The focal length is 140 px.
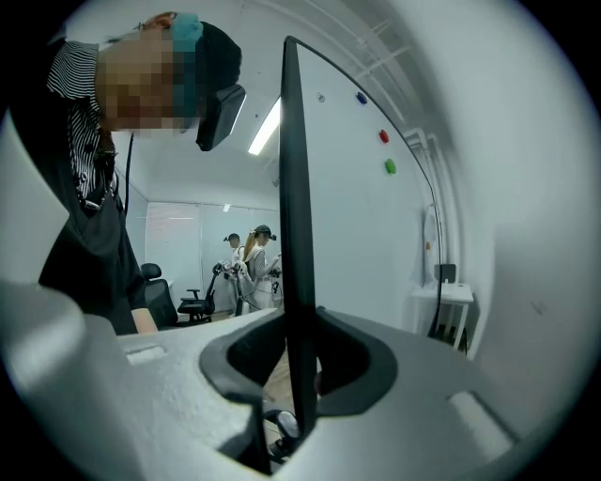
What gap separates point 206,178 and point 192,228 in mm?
1192

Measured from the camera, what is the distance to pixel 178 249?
2.420 meters

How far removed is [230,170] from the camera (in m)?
3.081

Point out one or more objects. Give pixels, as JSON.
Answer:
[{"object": "whiteboard", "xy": [366, 253]}]

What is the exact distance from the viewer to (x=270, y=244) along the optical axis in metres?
3.604

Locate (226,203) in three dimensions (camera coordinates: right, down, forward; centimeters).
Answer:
(-175.8, -86.2, 305.2)

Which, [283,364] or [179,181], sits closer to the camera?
[283,364]

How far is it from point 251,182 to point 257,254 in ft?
8.617

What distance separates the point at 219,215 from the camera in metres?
2.954

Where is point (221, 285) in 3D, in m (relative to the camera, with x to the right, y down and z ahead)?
(-1.727, 0.973, 2.730)

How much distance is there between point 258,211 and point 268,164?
1.269 meters

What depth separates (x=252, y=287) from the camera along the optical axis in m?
1.494

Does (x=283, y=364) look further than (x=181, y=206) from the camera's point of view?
No

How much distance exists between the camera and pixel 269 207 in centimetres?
367.6

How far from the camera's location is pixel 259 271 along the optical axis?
1.502 metres

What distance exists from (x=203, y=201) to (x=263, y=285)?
2.552 meters

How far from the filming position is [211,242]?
2.832 m
